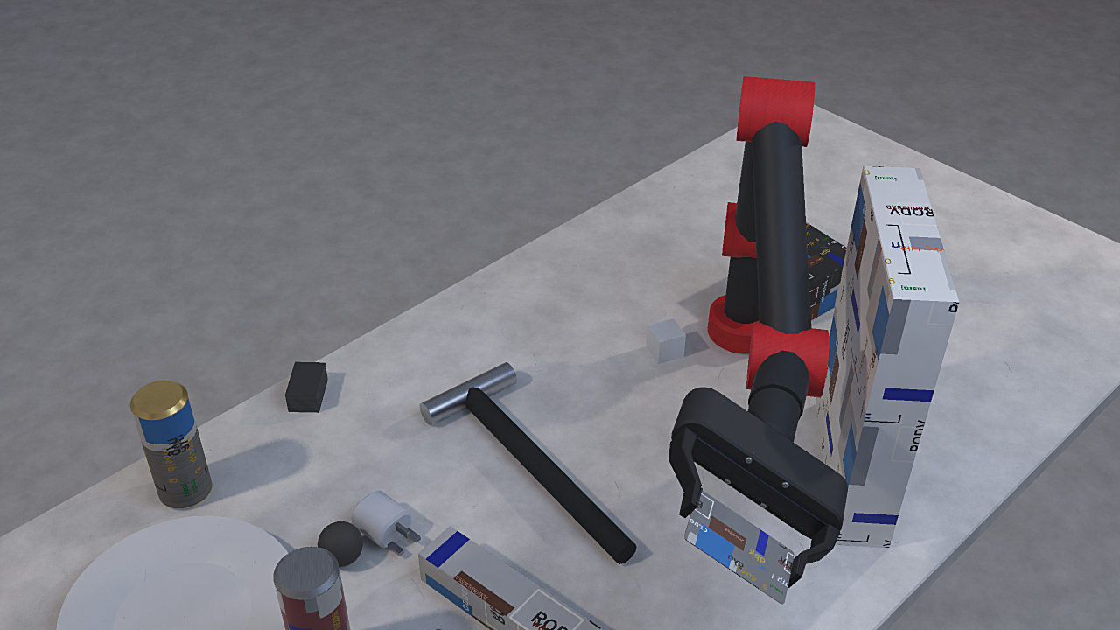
**Question:** For this image, determine the depth of the hammer at (528, 454). [metres] No need to be exact.
**Answer:** 1.2

**Question:** Looking at this photo, is the charger at (383, 521) farther from the camera than point (214, 301)? Write 1 for yes and 0 for no.
**Answer:** 0

**Question:** Looking at this photo, is the block at (306, 387) or the card at (740, 547) farther from where the picture was taken?
**Answer:** block

**Question:** What's the depth of point (313, 373) in this frame? [metres] No need to be exact.
**Answer:** 1.3

**Question:** Report the depth value at point (465, 251). [metres] No need to be exact.
**Answer:** 3.0

**Question:** Determine whether point (837, 364) is located at a distance greater than 3 m from the camera. Write 1 for yes and 0 for no.
**Answer:** 0

